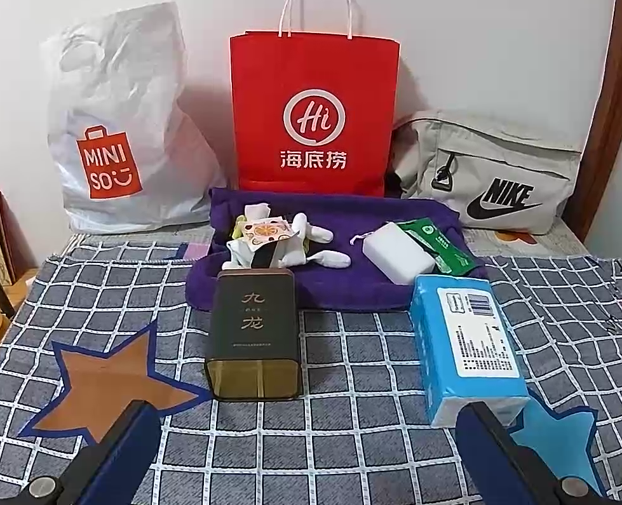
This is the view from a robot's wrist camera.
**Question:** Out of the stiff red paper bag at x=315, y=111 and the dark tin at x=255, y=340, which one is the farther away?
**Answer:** The stiff red paper bag

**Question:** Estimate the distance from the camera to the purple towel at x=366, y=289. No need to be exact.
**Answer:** 42 centimeters

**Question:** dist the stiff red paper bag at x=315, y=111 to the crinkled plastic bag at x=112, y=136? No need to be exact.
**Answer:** 27 centimeters

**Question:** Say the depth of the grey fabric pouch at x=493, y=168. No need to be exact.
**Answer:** 56 centimeters

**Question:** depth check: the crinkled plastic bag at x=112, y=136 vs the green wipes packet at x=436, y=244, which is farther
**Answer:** The green wipes packet

